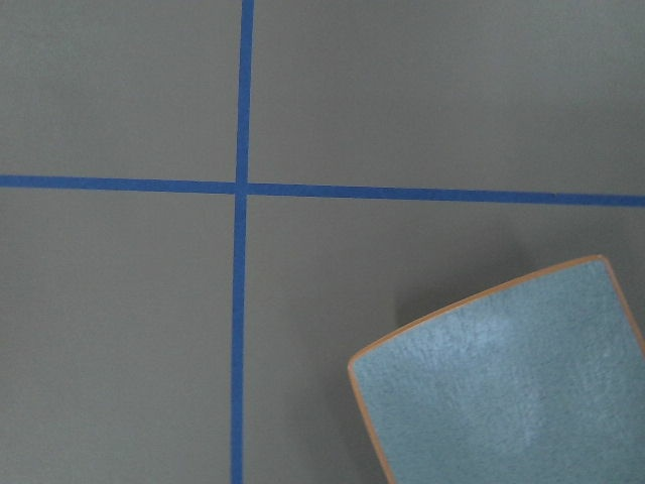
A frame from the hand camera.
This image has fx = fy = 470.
Which of the spot at pixel [603, 282] and the spot at pixel [509, 216] is at the greater distance from the camera?
=> Probably the spot at pixel [509, 216].
How far off is the spot at pixel [488, 431] from whoever took this picture (m)? Roughly is fine.
=> It's about 0.31 metres away.
depth of the spot at pixel [616, 123]
Measure in m. Roughly is fine.
=> The camera is 0.39 metres from the spot at pixel [616, 123].
